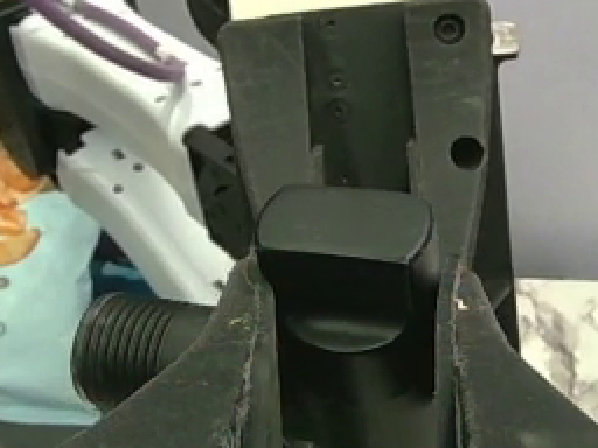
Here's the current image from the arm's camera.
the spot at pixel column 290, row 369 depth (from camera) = 11 centimeters.
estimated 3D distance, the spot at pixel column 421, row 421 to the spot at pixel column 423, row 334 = 2 centimeters.
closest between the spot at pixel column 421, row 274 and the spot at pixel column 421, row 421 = The spot at pixel column 421, row 274.
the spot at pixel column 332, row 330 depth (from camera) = 13 centimeters.
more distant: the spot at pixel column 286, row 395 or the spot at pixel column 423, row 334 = The spot at pixel column 423, row 334.
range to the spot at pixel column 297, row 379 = 11 centimeters.
